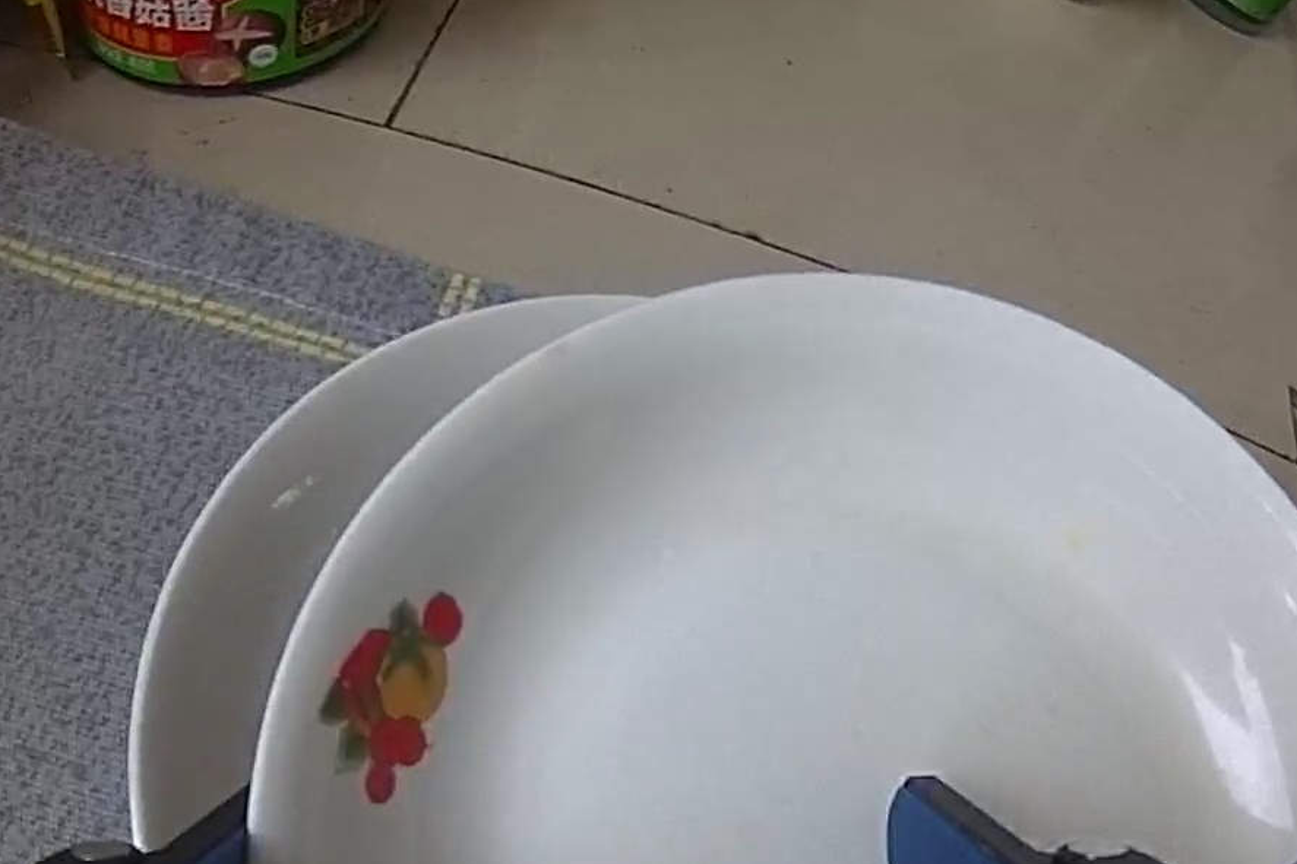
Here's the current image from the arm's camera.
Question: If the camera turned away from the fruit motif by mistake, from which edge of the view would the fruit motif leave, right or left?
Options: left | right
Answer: left

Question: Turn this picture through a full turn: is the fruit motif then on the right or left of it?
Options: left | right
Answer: left

